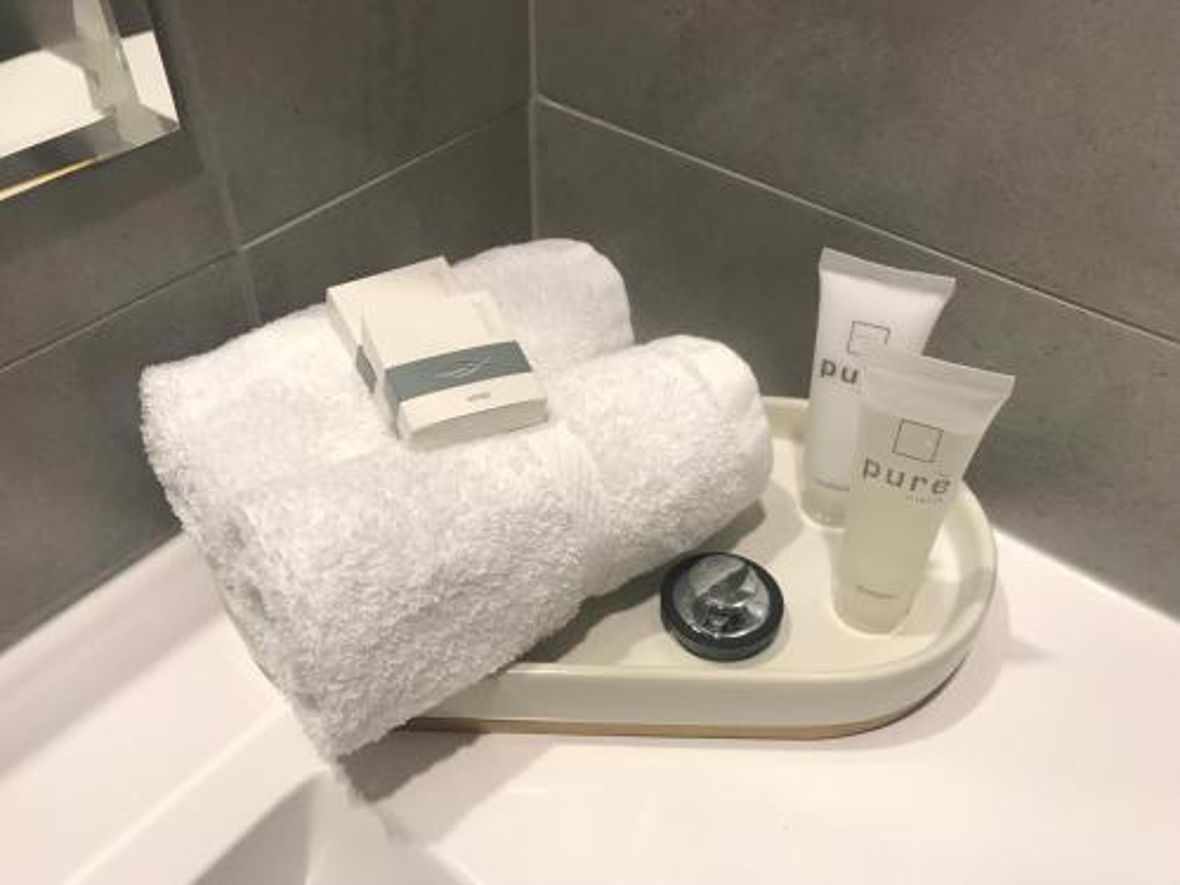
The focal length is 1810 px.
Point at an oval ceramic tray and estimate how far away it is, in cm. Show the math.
Location: (761, 685)
Endpoints: (416, 723), (992, 577)
Size in pixels = sqrt((992 - 416)^2 + (723 - 577)^2) = 594 px
Actual size: about 23.6 cm
Distance = focal length * actual size / size in pixels = 1810 * 23.6 / 594 = 71.9 cm
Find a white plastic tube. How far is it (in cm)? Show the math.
Location: (907, 475)
Endpoints: (860, 628), (940, 359)
Size in pixels = sqrt((940 - 860)^2 + (628 - 359)^2) = 281 px
Actual size: about 10.5 cm
Distance = focal length * actual size / size in pixels = 1810 * 10.5 / 281 = 67.6 cm
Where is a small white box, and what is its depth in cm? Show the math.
Location: (449, 369)
Endpoints: (362, 324), (543, 418)
Size in pixels = sqrt((543 - 362)^2 + (418 - 324)^2) = 204 px
Actual size: about 7.7 cm
Distance = focal length * actual size / size in pixels = 1810 * 7.7 / 204 = 68.3 cm
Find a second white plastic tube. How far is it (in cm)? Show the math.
Location: (838, 359)
Endpoints: (808, 513), (886, 265)
Size in pixels = sqrt((886 - 808)^2 + (513 - 265)^2) = 260 px
Actual size: about 10.2 cm
Distance = focal length * actual size / size in pixels = 1810 * 10.2 / 260 = 71.0 cm
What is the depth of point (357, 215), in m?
0.78
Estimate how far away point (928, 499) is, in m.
0.68
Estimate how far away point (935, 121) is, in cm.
71.2
